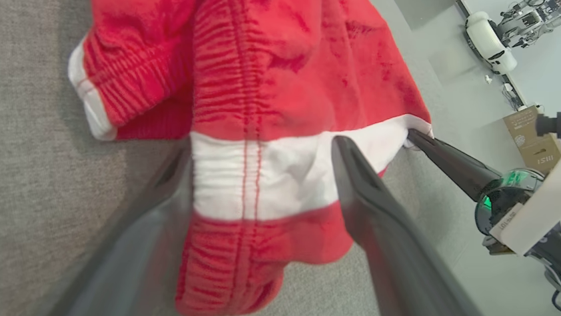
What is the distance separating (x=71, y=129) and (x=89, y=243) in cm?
4.2

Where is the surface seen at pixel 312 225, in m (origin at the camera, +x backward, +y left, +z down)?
(-0.109, -0.010, 0.022)

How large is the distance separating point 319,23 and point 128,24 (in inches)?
2.61

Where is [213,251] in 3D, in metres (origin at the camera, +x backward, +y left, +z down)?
(-0.097, 0.020, 0.027)

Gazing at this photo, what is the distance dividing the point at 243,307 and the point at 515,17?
4410 mm

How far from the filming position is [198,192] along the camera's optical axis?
9.3 cm

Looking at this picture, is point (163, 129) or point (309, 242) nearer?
point (309, 242)

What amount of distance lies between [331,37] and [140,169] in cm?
10.5

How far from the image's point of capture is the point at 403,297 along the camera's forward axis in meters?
0.07

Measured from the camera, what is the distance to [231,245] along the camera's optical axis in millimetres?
97

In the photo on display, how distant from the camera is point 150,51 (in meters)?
0.10

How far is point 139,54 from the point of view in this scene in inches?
3.85

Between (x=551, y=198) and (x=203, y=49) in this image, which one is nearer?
(x=203, y=49)

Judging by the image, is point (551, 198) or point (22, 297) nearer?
point (22, 297)

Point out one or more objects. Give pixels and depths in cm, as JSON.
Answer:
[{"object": "elastic waistband", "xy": [256, 179], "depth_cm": 9.6}]

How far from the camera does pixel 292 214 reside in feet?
0.34

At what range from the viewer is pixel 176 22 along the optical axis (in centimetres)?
10.2

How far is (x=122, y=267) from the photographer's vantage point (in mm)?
64
